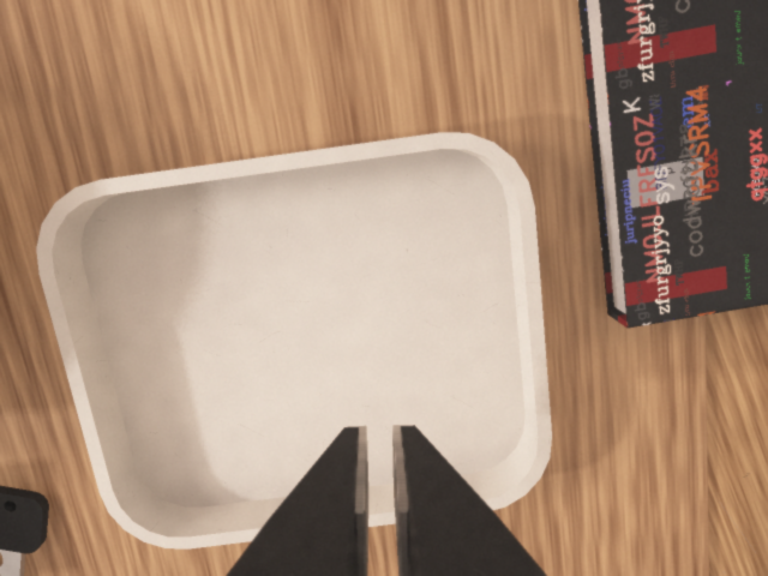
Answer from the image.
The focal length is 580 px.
The tray at pixel <299, 327> within 10 cm of the fingers' ends?
Answer:
yes
distance left right from fingers to the key at pixel <21, 527>? Report lengths in centimeters.
Answer:
left: 11.9
Still short of the key at pixel <21, 527> after the jaws advance 2 cm straight ahead?
Answer:
yes
How far are the tips of the gripper jaws from the surface at <739, 85>? Report lengths in centimeters. Digits only.
Answer:
13.3
The gripper should point straight at the surface at <724, 93>. How far must it move in each in-plane direction? Report lengths in centimeters.
Answer:
right: 9.0 / up: 8.7
how should u move the fingers to reach the surface at <718, 198> (side, height, depth)
Report lengths in centimeters.
Answer:
right: 9.2 / up: 6.0 / forward: 3.1
Along the approach vector, what's the offset from the TCP to the surface at <724, 93>? Report lengths in centimeters. Digits only.
Answer:
3.0
